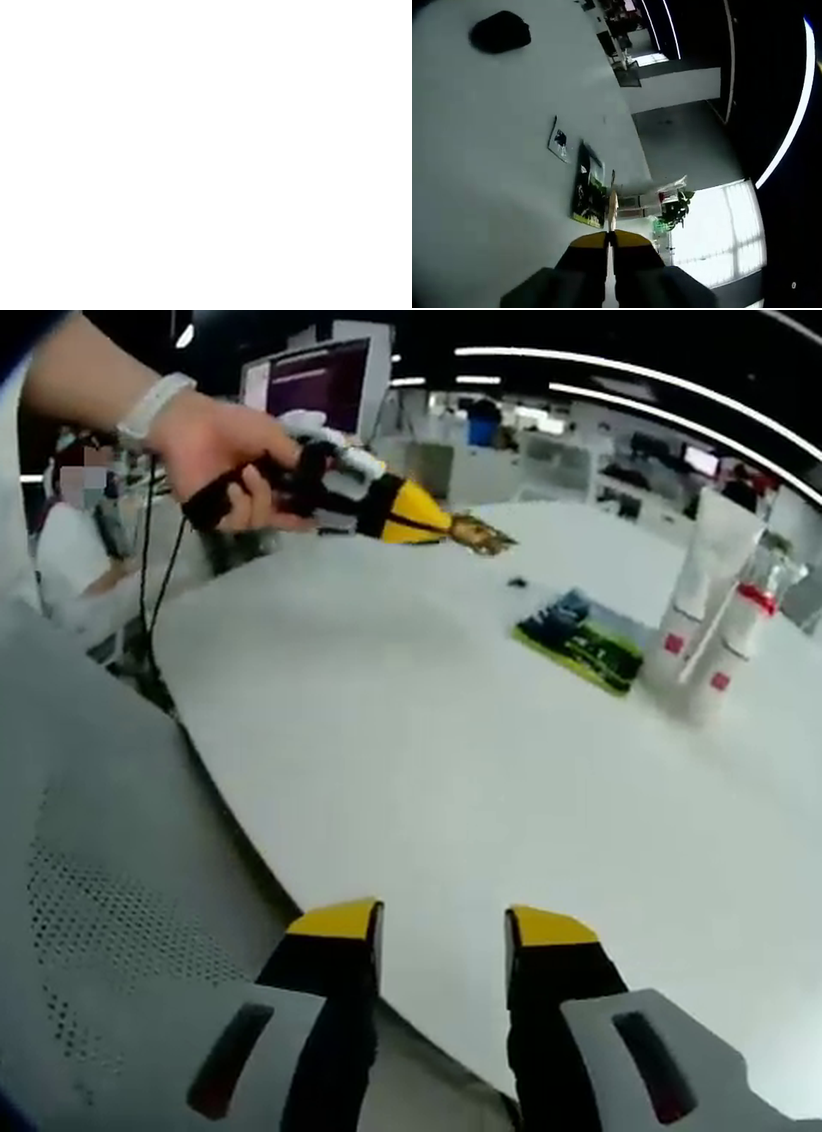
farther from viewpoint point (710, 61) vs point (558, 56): Point (710, 61)
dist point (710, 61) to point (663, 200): 344 cm
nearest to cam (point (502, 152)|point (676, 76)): Point (502, 152)
